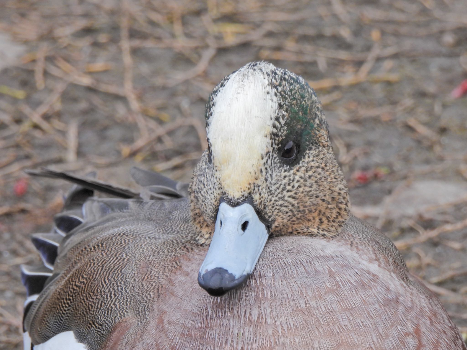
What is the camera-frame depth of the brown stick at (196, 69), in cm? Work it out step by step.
Edges: (168, 87), (216, 47)
Physical size across the view ≈ 45.3 cm
Size in the image = sqrt((216 - 168)^2 + (87 - 47)^2) = 62 px
Focal length ≈ 560 px
Distance from the camera = focal length * physical size / size in the image = 560 * 45.3 / 62 = 409.2 cm
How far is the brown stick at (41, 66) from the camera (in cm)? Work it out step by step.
Edges: (42, 43), (39, 90)
Physical size across the view ≈ 34.2 cm
Size in the image = sqrt((42 - 39)^2 + (90 - 43)^2) = 47 px
Distance from the camera = focal length * physical size / size in the image = 560 * 34.2 / 47 = 407.5 cm
